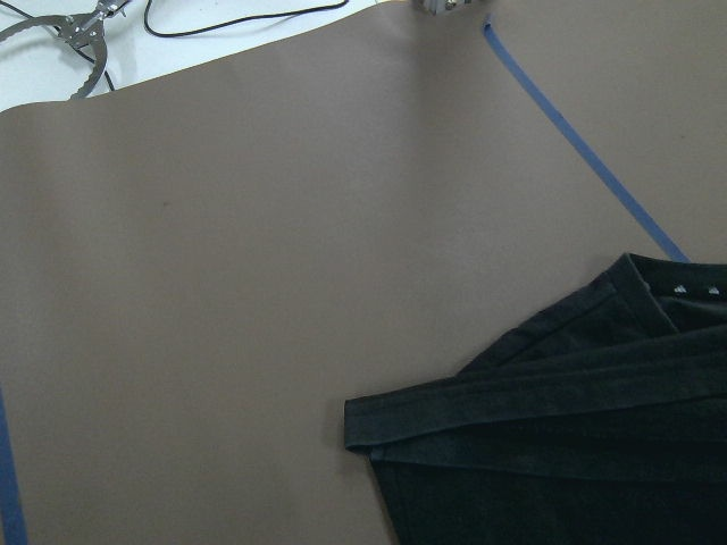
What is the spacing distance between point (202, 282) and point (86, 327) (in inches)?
2.73

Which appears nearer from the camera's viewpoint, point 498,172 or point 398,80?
point 498,172

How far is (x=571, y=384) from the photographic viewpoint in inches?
11.30

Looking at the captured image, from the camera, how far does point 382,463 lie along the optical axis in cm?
27.1

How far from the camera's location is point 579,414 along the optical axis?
279 millimetres

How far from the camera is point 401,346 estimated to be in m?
0.303

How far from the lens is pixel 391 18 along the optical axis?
43.0 centimetres

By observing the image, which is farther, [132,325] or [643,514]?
[132,325]

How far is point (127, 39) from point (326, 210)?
0.388 metres

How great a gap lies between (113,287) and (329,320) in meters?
0.132

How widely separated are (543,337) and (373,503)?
130 mm

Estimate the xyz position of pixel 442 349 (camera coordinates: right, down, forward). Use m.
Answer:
(0.045, 0.042, 0.303)

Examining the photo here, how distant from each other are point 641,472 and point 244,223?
264 millimetres

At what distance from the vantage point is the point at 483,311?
1.028ft

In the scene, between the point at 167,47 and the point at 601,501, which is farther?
the point at 167,47

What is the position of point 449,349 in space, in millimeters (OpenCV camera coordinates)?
(49, 42, 303)

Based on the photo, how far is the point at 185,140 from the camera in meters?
0.370

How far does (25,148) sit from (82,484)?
23.6cm

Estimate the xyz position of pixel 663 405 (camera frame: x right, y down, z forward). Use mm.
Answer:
(159, 69, 280)

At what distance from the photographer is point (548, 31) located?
429mm

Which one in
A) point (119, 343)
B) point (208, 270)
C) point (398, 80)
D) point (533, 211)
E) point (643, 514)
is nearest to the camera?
point (643, 514)

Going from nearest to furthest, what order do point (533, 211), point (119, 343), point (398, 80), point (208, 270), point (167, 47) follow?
point (119, 343) < point (208, 270) < point (533, 211) < point (398, 80) < point (167, 47)

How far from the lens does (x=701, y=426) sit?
0.274 metres
